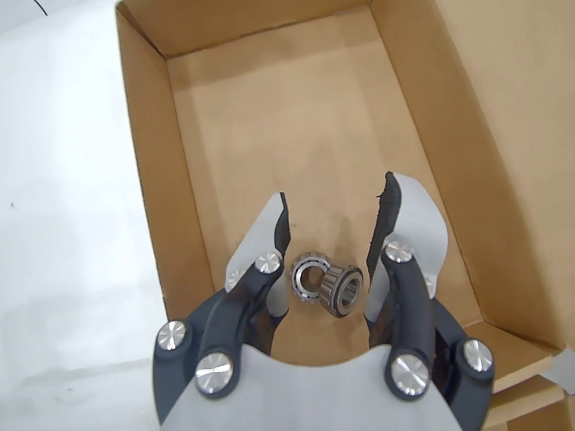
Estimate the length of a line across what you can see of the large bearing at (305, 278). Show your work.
Actual span ≈ 3.5 cm
Endpoints: (299, 296), (316, 251)
Span in pixels = √((316 - 299)² + (296 - 251)²) = 48 px
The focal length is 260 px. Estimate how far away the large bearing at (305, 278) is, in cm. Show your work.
Distance = focal length · actual span / span in pixels = 260 · 3.5 / 48 = 19.0 cm
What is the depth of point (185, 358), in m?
0.066
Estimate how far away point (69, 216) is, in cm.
21.7
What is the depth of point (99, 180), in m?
0.222
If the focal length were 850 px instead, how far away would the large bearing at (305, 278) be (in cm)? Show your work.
Distance = focal length · actual span / span in pixels = 850 · 3.5 / 48 = 62.0 cm
